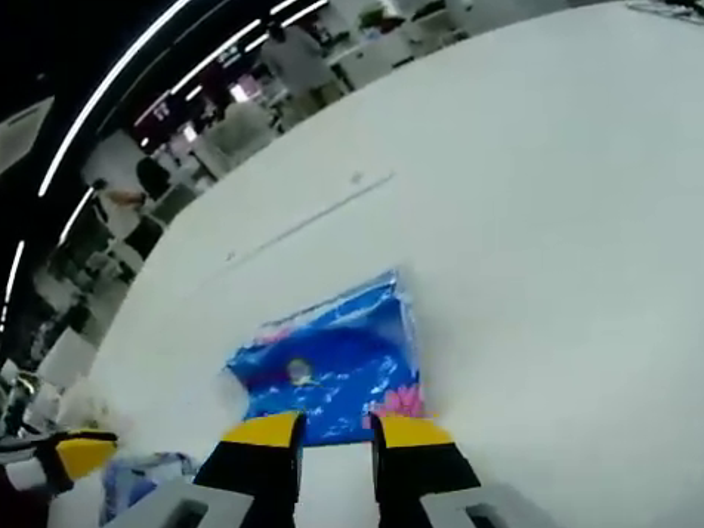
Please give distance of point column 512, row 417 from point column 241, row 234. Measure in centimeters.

Close to 43.8 centimeters.

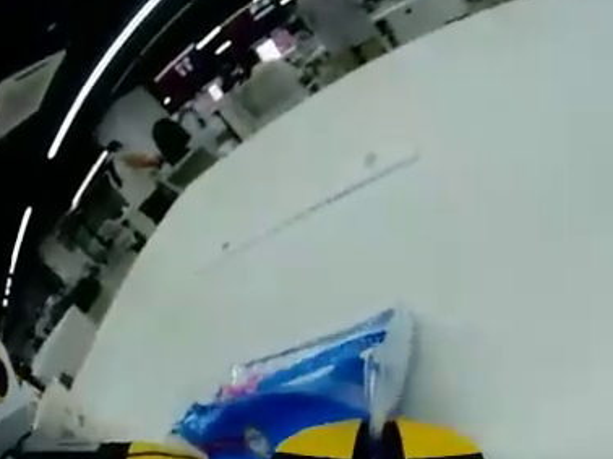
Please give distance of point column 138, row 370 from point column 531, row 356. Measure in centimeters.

Close to 39.5 centimeters.

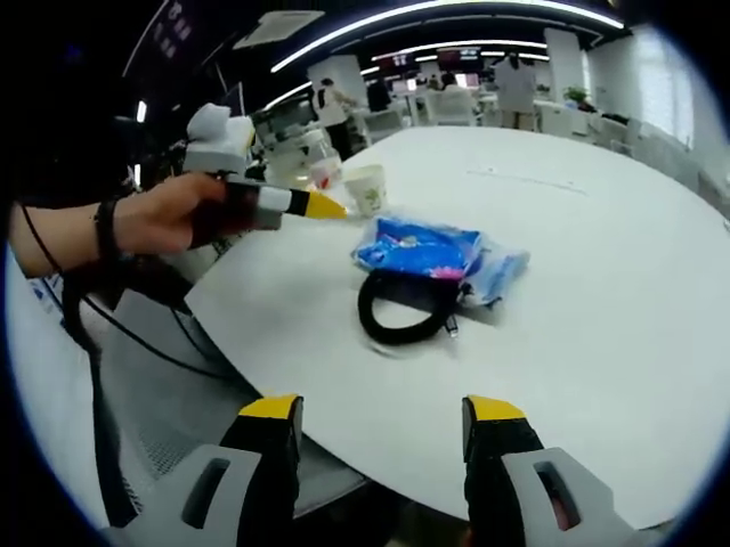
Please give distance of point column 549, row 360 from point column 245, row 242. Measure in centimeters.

Close to 62.9 centimeters.

